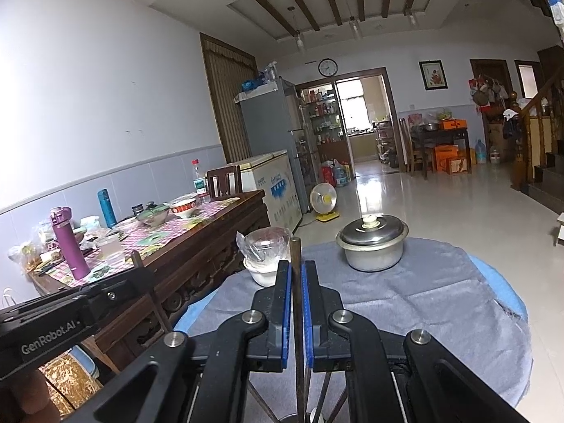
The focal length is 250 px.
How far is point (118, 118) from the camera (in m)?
1.42
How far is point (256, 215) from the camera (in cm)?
115.4
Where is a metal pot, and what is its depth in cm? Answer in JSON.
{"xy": [371, 242], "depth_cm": 65.8}
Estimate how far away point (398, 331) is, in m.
0.44
